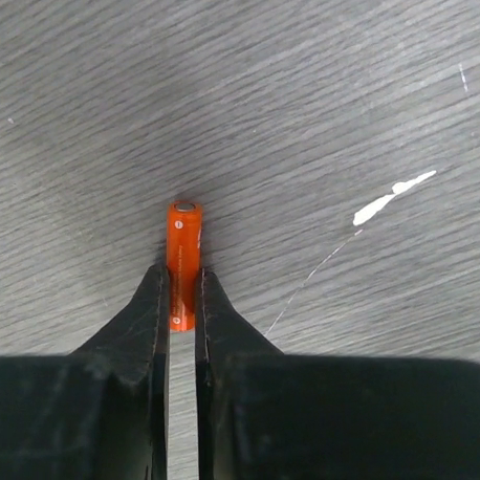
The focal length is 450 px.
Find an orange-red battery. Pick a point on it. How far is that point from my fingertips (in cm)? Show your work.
Where the fingertips would meet: at (185, 281), depth ~ 14.9 cm
Orange-red battery: at (183, 244), depth ~ 13.5 cm
Forward = object depth - fingertip depth = 13.5 - 14.9 = -1.4 cm
Right of the fingertips ~ 0.0 cm
Down from the fingertips ~ -1.2 cm
Straight-line distance = sqrt(forward**2 + right**2 + down**2) = sqrt((-1.4)**2 + 0.0**2 + (-1.2)**2) = 1.8 cm
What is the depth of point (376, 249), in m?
0.142
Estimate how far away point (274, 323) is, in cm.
15.7
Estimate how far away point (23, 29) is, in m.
0.121
